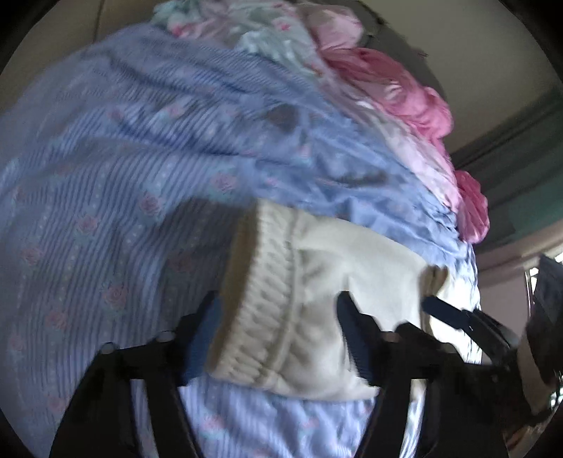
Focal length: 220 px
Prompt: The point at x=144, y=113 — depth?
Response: Approximately 16.0 cm.

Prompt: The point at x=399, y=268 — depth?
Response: Approximately 28.0 cm.

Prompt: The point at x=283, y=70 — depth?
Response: Approximately 33.1 cm.

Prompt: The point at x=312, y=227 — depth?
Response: Approximately 19.3 cm.

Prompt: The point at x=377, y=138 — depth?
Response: Approximately 39.1 cm.

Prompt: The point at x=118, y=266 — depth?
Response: Approximately 13.2 cm.

